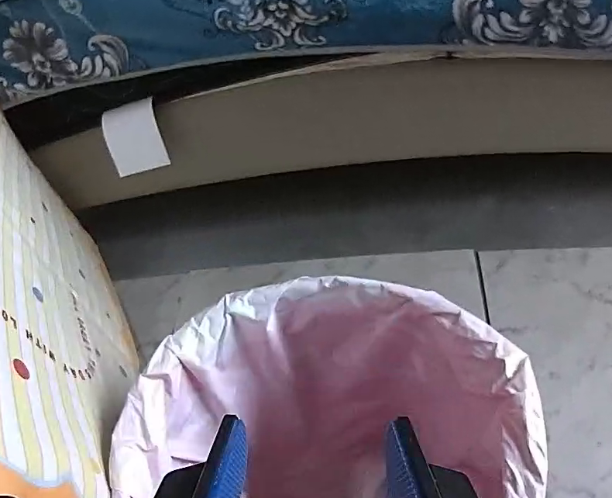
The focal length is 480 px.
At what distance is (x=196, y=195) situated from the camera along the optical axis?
825 mm

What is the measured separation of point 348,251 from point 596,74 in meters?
0.41

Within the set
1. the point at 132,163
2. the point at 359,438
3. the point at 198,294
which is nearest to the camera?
the point at 359,438

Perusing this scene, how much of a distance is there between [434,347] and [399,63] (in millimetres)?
333

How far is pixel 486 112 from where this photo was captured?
52.2 cm

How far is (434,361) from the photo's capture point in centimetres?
28.9

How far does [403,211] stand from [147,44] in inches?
16.64

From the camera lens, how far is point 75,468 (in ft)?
0.69

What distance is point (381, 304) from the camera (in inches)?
11.61

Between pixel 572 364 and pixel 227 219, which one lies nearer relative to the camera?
pixel 572 364

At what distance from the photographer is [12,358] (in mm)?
224

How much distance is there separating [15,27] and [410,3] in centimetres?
42.5

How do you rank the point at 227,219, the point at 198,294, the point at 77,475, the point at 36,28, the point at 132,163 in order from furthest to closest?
the point at 227,219, the point at 198,294, the point at 132,163, the point at 36,28, the point at 77,475

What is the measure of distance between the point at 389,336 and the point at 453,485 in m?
0.23

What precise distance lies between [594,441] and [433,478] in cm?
46.6

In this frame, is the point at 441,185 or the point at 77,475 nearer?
the point at 77,475

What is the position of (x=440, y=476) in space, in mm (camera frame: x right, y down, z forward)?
(26, 42, 80)

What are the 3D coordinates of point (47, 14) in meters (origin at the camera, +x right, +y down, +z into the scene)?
(-0.275, -0.263, 0.418)

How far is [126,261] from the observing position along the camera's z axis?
752 millimetres

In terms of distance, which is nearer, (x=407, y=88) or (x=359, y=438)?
(x=359, y=438)

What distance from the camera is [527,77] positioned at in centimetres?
47.8

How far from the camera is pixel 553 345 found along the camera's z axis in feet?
1.65

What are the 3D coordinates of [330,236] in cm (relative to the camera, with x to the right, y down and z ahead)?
(3.5, -1.9, 69.0)
